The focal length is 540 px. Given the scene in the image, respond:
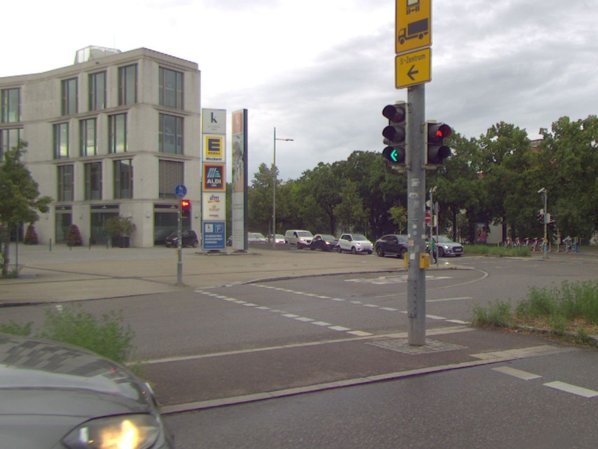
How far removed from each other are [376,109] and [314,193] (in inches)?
2538

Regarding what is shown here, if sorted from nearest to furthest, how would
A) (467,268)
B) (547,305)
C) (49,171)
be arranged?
(547,305) → (467,268) → (49,171)

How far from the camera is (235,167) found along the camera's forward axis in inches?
1503

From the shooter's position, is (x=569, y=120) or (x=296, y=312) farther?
(x=569, y=120)

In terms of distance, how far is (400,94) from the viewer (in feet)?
24.2

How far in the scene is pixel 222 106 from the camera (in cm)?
3787

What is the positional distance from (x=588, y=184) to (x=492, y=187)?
10.9 metres

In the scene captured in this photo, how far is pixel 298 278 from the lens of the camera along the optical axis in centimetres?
1905

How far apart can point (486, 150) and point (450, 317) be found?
63.9 metres

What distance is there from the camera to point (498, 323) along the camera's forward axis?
8.64 m

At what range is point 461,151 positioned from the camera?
188 feet

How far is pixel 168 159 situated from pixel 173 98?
540 cm

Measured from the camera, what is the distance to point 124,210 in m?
48.0

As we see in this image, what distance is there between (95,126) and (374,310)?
45.3m

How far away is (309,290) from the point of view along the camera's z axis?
1483 cm

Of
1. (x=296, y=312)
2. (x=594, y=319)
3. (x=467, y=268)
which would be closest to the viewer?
(x=594, y=319)

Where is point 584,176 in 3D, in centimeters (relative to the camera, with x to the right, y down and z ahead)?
(2829, -451, 5177)

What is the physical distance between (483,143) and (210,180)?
144 ft

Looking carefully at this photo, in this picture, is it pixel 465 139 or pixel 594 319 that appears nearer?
pixel 594 319

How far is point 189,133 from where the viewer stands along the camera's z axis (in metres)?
51.0

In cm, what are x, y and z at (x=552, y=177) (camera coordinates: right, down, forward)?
(2893, -516, 5978)

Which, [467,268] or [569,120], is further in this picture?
[569,120]

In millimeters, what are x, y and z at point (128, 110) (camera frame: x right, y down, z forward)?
(-14657, -9460, 47728)
